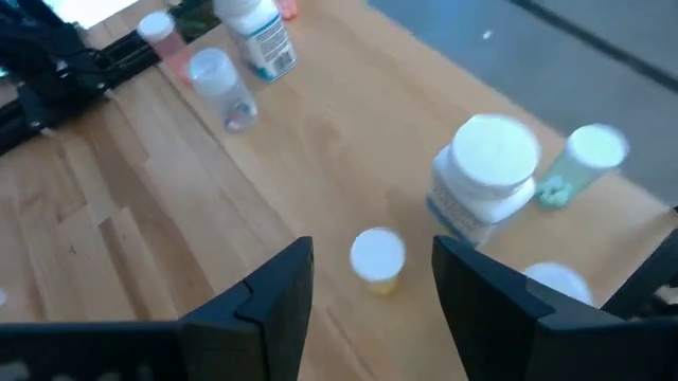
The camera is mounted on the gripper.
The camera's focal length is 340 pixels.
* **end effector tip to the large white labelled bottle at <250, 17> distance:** 0.224 m
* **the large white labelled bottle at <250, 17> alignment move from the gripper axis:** left by 0.082 m, then up by 0.088 m
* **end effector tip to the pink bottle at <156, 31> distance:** 0.270 m
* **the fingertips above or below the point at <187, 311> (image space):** above
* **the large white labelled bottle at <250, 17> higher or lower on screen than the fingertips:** higher
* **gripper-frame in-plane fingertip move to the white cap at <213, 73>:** left by 0.108 m, then up by 0.048 m
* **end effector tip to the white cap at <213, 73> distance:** 0.206 m
